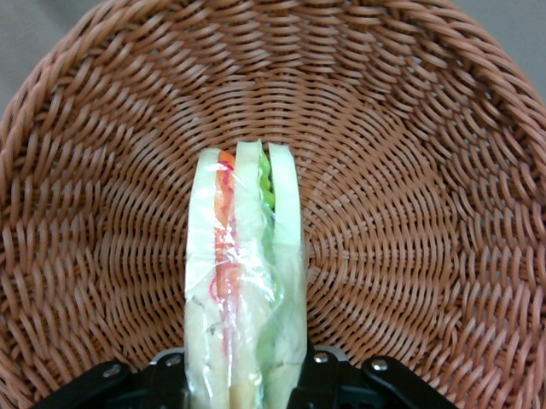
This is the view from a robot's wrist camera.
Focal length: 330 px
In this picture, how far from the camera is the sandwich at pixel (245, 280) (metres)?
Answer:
0.130
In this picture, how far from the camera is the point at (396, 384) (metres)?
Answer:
0.097
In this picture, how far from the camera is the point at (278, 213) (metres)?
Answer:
0.152
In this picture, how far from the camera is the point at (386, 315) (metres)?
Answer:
0.198
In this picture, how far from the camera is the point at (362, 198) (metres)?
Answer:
0.195
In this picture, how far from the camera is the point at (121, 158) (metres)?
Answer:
0.200
